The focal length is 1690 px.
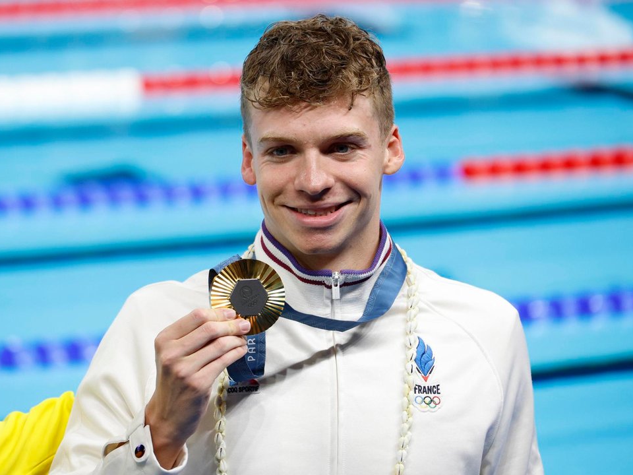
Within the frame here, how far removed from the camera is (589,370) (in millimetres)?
7055

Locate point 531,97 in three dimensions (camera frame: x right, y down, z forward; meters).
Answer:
(1.45, -0.94, 11.34)

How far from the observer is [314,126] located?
2.80 m

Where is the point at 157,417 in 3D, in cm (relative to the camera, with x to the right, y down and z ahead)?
(-24, 27, 258)

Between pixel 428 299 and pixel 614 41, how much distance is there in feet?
32.1

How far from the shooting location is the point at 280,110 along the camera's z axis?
111 inches

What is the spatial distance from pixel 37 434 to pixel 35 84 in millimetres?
8369

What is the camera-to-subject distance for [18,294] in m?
7.90

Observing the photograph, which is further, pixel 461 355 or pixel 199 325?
pixel 461 355

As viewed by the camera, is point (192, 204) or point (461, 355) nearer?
point (461, 355)

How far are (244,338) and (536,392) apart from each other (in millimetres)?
4379

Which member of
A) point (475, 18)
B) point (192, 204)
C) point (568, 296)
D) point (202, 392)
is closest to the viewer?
point (202, 392)

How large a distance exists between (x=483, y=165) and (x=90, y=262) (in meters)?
2.58

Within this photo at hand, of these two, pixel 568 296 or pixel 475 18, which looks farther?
pixel 475 18

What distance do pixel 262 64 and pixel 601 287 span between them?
5257 mm

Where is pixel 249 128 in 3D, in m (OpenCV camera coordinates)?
(-0.12, -0.19, 2.97)

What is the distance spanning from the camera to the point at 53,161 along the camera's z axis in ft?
32.3

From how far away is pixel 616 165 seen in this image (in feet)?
32.1

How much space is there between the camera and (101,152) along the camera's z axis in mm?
10180

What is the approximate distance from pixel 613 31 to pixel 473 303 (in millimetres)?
10272

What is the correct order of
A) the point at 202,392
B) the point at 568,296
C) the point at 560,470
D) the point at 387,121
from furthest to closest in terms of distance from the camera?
the point at 568,296 → the point at 560,470 → the point at 387,121 → the point at 202,392

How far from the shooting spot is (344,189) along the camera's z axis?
286 centimetres

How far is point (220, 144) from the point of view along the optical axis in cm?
1024
